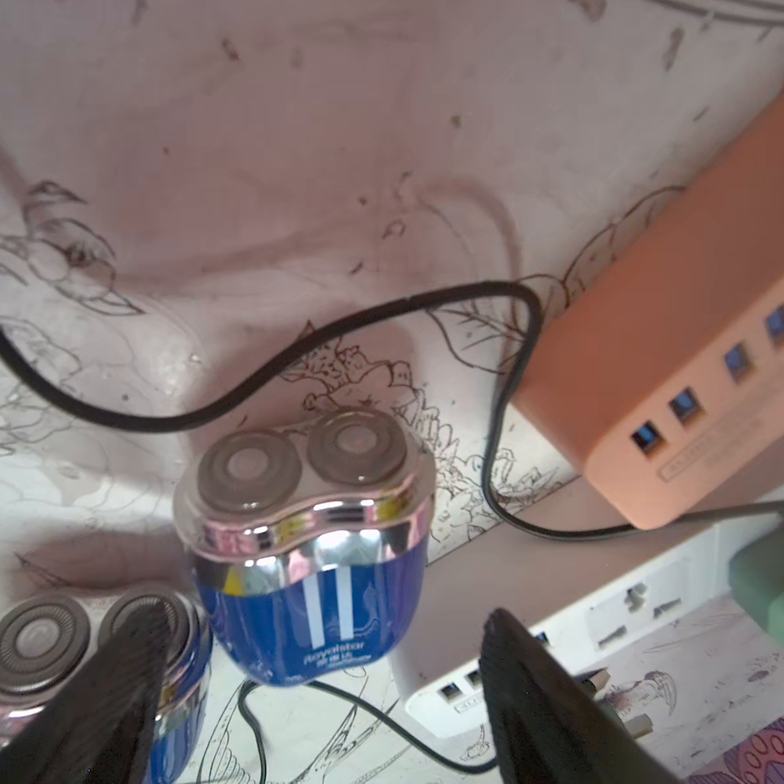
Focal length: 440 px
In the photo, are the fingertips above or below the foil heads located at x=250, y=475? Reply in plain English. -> The fingertips appear below the foil heads located at x=250, y=475 in the photo.
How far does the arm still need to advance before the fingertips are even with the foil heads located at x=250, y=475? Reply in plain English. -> The foil heads located at x=250, y=475 are 1.0 centimetres ahead.
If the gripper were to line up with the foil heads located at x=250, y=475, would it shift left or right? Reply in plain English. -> The answer is left.
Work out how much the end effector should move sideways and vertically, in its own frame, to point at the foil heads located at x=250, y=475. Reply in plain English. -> Move 1.6 centimetres to the left and 3.2 centimetres up.
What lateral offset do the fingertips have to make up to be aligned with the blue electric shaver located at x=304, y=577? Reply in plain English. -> It comes to 0.5 centimetres to the left.
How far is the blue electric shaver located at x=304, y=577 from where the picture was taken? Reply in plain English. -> Approximately 9.2 centimetres.
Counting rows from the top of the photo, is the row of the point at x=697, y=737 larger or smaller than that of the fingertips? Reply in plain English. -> The row number is larger for the point at x=697, y=737.
